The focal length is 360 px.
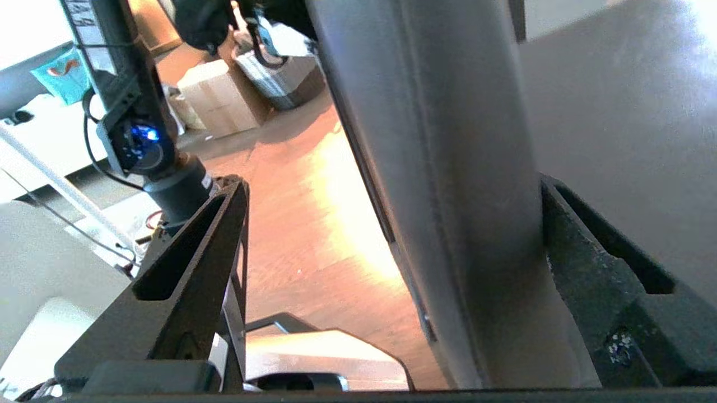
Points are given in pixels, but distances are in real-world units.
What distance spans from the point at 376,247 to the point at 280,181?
64.2 centimetres

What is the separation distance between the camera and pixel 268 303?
1.072 metres

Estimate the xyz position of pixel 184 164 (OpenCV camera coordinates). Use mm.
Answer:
(-248, -57, 502)

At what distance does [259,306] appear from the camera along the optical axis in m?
1.075

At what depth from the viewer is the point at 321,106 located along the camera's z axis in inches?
71.88

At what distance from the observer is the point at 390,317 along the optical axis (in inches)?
34.34

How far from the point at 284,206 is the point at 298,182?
5.14 inches

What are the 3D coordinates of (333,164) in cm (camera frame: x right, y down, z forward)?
(-11.2, -16.1, 143.6)

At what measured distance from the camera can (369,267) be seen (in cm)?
100.4

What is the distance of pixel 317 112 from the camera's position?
1803 mm

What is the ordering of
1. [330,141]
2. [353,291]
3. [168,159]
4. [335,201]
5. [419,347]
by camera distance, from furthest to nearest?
[330,141] > [335,201] > [353,291] > [419,347] > [168,159]

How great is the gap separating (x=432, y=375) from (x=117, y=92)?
0.721 meters

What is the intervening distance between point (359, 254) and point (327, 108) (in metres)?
0.993

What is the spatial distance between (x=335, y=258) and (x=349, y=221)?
14.1 centimetres

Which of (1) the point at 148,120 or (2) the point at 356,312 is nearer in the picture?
(1) the point at 148,120

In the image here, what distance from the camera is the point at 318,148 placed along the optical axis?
1.560 meters

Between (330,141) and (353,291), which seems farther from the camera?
(330,141)

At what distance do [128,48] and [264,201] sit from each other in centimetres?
106.9

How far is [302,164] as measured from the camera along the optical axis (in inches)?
59.90

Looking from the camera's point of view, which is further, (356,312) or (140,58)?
(356,312)

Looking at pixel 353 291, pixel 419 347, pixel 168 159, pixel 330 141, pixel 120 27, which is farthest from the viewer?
pixel 330 141

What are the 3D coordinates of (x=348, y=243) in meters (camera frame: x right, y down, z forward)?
(-0.040, 0.119, 1.100)

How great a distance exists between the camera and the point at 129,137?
45.1 centimetres
